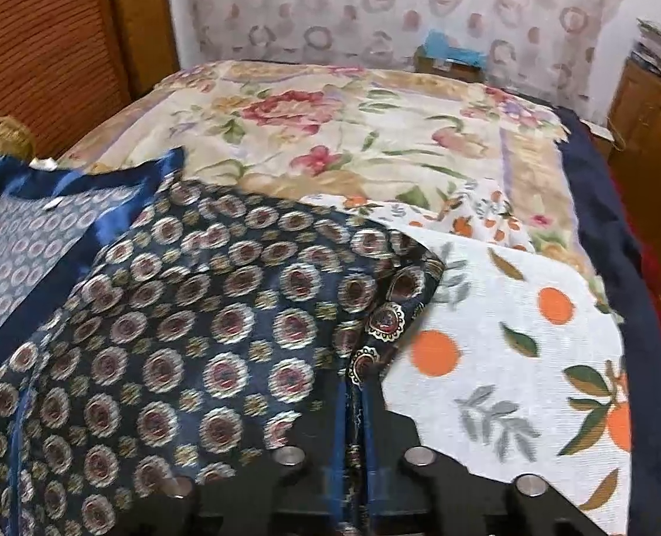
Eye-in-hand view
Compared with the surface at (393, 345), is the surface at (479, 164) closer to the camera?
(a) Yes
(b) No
(b) No

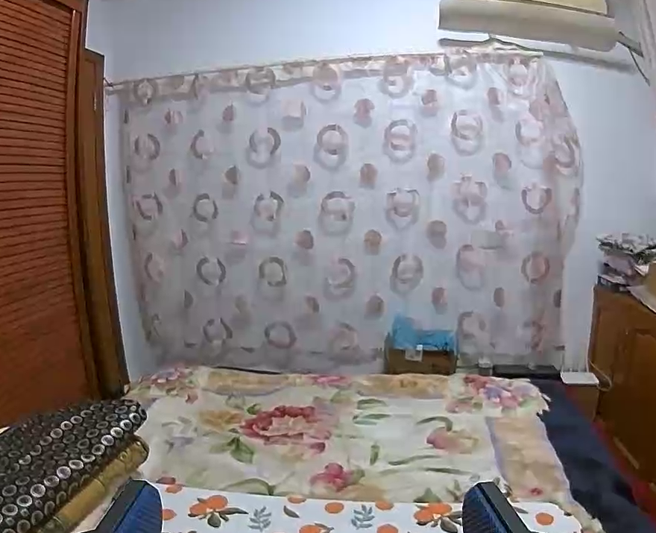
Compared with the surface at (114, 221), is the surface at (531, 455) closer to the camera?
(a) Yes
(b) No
(a) Yes

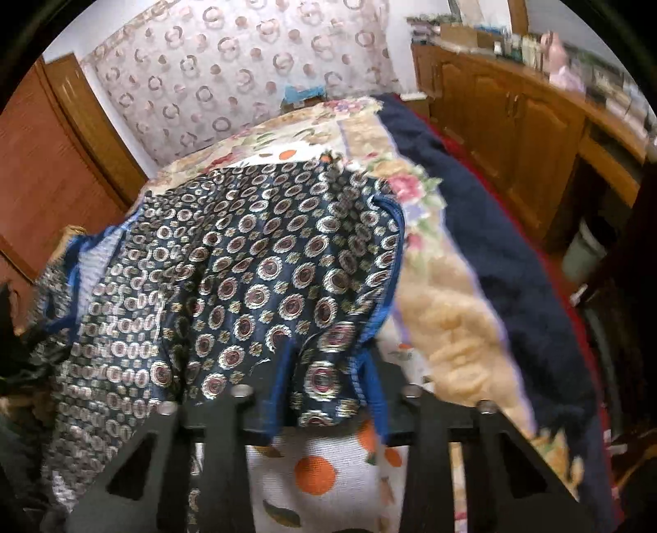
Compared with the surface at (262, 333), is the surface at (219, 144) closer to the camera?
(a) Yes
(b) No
(b) No

